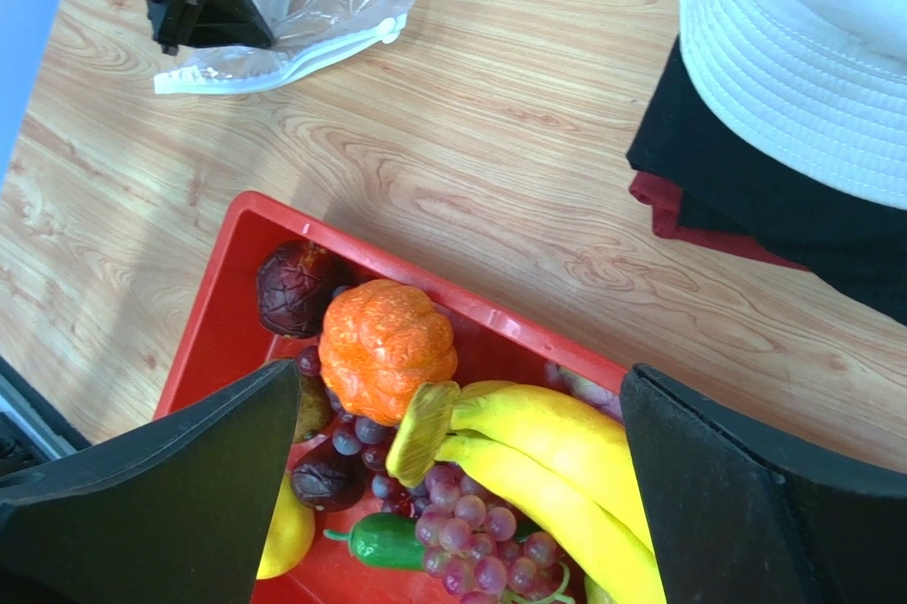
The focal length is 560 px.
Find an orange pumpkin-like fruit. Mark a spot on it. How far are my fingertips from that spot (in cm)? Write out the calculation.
Where the fingertips would meet: pixel (456, 374), depth ≈ 14.9 cm
Orange pumpkin-like fruit: pixel (386, 340), depth ≈ 28.7 cm
Ahead = object depth − fingertip depth = 28.7 − 14.9 = 13.8 cm
Right of the fingertips ≈ -3.6 cm
Down from the fingertips ≈ -0.1 cm
Straight-line distance = √(ahead² + right² + down²) = √(13.8² + (-3.6)² + (-0.1)²) = 14.3 cm
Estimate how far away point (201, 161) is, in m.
0.521
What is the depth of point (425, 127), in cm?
41.8
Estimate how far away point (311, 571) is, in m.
0.434
